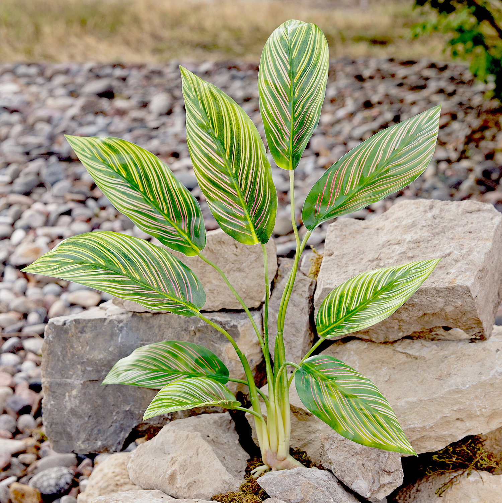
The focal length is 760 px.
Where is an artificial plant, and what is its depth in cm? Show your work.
Position in the image: (249, 224)
Edges: (263, 470), (270, 37)
Size in pixels = √((270 − 263)² + (470 − 37)²) = 433 px
Real size ≈ 67.9 cm
Depth = focal length × real size / size in pixels = 760 × 67.9 / 433 = 119.2 cm
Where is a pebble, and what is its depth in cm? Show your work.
Position in the image: (53, 481)
Edges: (28, 485), (73, 476)
Size in pixels = √((73 − 28)² + (485 − 476)²) = 46 px
Real size ≈ 8.5 cm
Depth = focal length × real size / size in pixels = 760 × 8.5 / 46 = 140.4 cm
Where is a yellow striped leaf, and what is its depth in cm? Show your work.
Position in the image: (125, 271)
Edges: (48, 252), (205, 294)
Size in pixels = √((205 − 48)² + (294 − 252)²) = 163 px
Real size ≈ 25.7 cm
Depth = focal length × real size / size in pixels = 760 × 25.7 / 163 = 119.8 cm
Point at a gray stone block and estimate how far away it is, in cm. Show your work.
Position in the image: (97, 355)
Edges: (43, 403), (260, 317)
Size in pixels = √((260 − 43)² + (403 − 317)²) = 233 px
Real size ≈ 43.8 cm
Depth = focal length × real size / size in pixels = 760 × 43.8 / 233 = 142.9 cm
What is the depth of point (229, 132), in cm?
117.7
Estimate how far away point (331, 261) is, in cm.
139.6
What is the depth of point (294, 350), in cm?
140.0
